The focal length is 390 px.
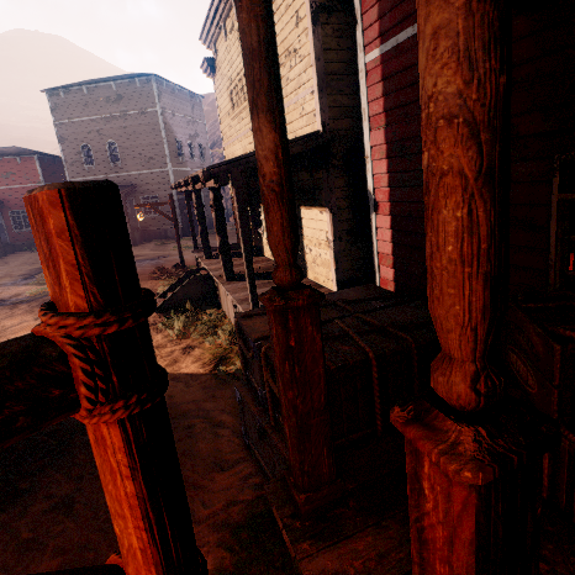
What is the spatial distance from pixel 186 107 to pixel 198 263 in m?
21.0

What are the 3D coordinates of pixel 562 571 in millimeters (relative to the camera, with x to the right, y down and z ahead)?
(1615, 1669, 2223)

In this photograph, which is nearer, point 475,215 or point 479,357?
point 475,215

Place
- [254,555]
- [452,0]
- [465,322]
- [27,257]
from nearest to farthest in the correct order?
1. [452,0]
2. [465,322]
3. [254,555]
4. [27,257]

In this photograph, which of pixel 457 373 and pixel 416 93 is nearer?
pixel 457 373

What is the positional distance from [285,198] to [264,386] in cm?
262

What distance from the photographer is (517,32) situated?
3.39 metres

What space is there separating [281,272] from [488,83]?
1822mm

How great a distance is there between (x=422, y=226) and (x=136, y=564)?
499cm

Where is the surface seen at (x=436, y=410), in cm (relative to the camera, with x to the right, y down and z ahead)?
(44, 36, 113)

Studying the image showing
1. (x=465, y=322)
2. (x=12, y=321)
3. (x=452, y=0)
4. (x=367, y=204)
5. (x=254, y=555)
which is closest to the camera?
(x=452, y=0)

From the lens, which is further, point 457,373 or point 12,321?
point 12,321

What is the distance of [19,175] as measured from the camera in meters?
30.3

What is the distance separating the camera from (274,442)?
13.3ft

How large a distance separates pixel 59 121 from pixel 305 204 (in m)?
28.0

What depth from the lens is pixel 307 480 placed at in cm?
285

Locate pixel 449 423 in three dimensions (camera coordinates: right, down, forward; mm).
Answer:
(451, 377, 1065)

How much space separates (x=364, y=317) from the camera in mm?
4285

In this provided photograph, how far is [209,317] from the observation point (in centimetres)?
1078

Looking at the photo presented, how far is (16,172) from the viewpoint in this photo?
99.0 ft

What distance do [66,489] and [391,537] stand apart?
433 centimetres

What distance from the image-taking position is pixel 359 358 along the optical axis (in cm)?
346

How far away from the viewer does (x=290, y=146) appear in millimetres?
7281
